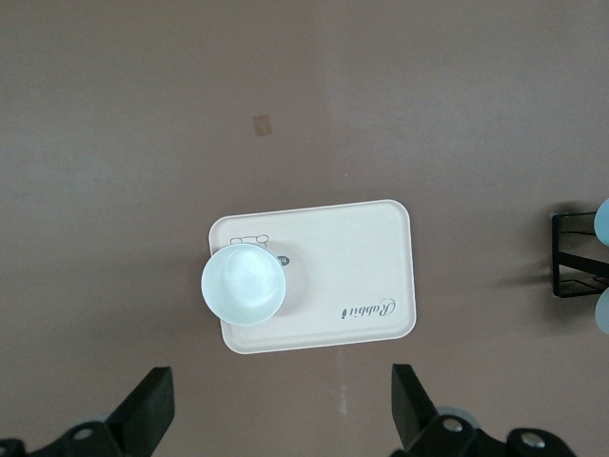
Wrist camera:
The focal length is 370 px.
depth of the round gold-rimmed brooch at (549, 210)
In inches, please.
no round gold-rimmed brooch visible

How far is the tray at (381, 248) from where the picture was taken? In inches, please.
22.4

